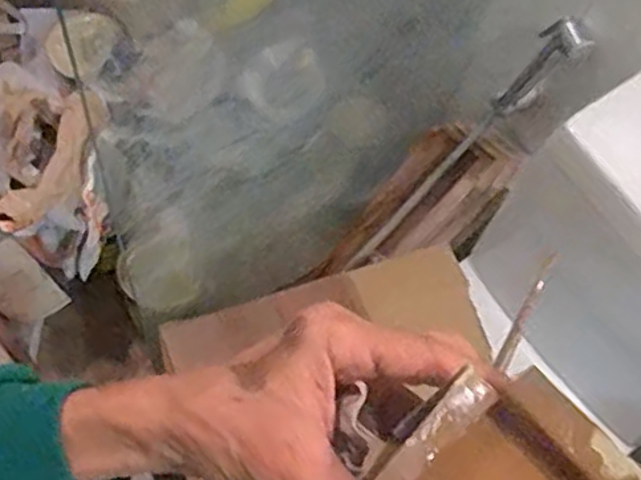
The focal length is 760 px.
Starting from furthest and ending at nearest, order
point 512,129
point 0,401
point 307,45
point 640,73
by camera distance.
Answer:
point 307,45 → point 512,129 → point 640,73 → point 0,401

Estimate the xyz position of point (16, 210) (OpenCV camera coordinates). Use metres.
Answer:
(-0.468, -0.046, 1.142)

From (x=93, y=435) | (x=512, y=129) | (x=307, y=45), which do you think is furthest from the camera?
(x=307, y=45)

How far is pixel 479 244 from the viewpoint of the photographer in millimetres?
1227

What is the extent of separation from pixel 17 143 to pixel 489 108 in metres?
0.75

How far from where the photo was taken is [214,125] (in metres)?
1.67

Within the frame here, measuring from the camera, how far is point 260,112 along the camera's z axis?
1.66 meters

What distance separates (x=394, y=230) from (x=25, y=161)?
62.7 centimetres

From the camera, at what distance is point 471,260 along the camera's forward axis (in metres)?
1.25

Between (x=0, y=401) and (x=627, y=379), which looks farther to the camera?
(x=627, y=379)

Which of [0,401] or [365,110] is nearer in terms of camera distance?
[0,401]

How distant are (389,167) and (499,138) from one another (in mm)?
251

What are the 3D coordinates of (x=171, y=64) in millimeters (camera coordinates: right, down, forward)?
(-314, -372, 1586)

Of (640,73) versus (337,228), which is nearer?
(640,73)

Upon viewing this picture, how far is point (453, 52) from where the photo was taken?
1236mm

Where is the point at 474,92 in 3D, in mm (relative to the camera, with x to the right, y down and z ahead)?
(242, -234, 1222)

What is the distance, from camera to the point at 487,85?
119.4cm

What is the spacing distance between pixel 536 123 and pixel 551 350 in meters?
0.35

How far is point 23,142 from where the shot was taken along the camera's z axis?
1.22 m

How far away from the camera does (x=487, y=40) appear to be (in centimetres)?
117.1

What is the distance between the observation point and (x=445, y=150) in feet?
4.14

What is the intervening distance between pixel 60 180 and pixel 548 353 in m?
0.81

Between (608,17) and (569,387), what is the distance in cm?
55.7
